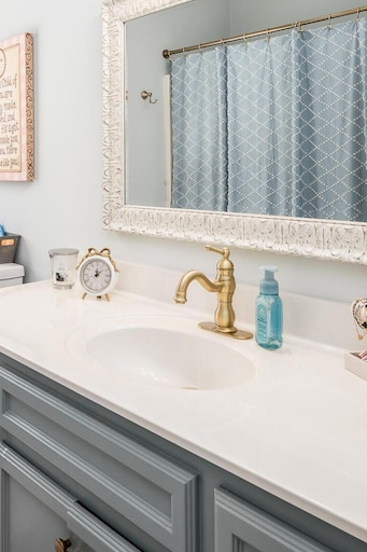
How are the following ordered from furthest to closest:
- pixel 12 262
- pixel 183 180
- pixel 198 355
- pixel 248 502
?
pixel 12 262 → pixel 183 180 → pixel 198 355 → pixel 248 502

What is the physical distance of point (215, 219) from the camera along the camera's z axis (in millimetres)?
1605

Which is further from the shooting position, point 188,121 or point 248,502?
point 188,121

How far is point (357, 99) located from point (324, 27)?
200mm

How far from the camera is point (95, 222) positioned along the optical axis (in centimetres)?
206

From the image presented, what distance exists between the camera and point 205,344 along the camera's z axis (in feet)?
4.67

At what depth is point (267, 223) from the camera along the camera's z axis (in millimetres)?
1481

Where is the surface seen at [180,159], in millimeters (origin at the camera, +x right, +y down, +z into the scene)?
(-12, -337, 1695)

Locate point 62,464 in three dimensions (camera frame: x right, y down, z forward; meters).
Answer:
(-0.25, 0.39, 1.14)

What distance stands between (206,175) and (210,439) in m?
0.93

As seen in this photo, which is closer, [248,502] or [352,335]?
[248,502]

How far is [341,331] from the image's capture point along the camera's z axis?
135cm

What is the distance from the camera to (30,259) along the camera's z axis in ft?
7.88

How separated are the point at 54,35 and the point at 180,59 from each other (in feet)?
2.50

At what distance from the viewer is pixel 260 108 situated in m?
1.49

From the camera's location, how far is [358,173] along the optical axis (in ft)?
4.30

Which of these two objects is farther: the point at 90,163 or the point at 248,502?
the point at 90,163

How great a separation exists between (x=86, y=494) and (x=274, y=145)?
939 millimetres

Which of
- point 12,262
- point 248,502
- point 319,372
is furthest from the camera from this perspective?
point 12,262

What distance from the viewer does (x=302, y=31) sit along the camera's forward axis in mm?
1410

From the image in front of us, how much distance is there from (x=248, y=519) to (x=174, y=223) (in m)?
1.06

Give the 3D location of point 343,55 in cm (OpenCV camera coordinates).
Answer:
(35, -48, 133)

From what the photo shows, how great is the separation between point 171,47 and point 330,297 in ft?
2.85
